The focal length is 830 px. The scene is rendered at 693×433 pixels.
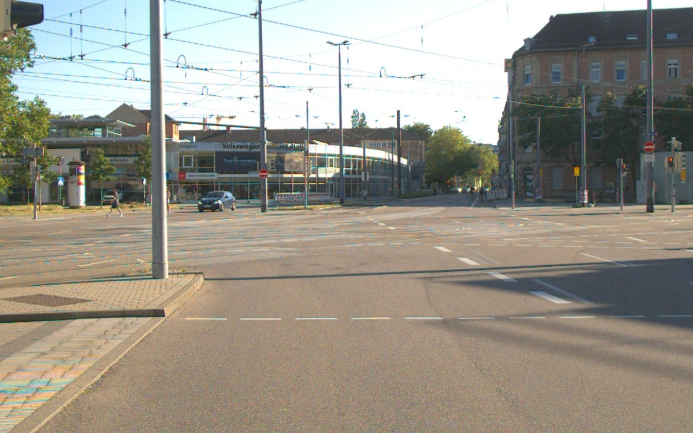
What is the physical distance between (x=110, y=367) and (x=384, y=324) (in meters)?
3.87

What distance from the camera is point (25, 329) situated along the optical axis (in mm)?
9250

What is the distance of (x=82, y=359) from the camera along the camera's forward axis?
24.5ft

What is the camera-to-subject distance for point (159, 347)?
8.26 meters

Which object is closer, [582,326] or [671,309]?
[582,326]

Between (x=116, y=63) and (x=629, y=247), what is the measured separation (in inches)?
628

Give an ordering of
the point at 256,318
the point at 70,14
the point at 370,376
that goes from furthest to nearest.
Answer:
the point at 70,14, the point at 256,318, the point at 370,376

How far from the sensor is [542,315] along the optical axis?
438 inches

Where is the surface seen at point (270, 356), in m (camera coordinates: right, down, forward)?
(-0.71, 1.25, 7.80)

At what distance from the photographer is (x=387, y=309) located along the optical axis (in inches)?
446

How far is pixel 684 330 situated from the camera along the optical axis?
32.9 ft

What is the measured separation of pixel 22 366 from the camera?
23.4ft

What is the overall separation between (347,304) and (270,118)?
4370 cm

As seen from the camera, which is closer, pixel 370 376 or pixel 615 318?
pixel 370 376

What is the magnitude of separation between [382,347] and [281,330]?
136 centimetres

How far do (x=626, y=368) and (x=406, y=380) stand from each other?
219cm

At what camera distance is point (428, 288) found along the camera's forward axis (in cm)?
1392

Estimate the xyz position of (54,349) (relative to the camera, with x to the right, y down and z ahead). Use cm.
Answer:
(-284, 123, 799)

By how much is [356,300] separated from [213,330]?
3349 mm

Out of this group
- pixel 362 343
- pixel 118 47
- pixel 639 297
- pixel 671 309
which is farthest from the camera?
pixel 118 47

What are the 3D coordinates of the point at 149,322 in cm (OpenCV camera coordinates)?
(-230, 117, 962)

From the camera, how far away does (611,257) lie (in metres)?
20.0

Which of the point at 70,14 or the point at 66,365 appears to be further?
the point at 70,14
